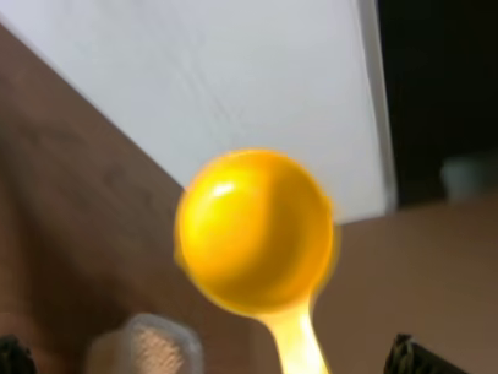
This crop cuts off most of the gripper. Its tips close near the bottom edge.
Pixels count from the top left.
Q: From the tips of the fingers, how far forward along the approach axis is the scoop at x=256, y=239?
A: 75 millimeters in the pointing direction.
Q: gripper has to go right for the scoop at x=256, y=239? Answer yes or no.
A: Yes.
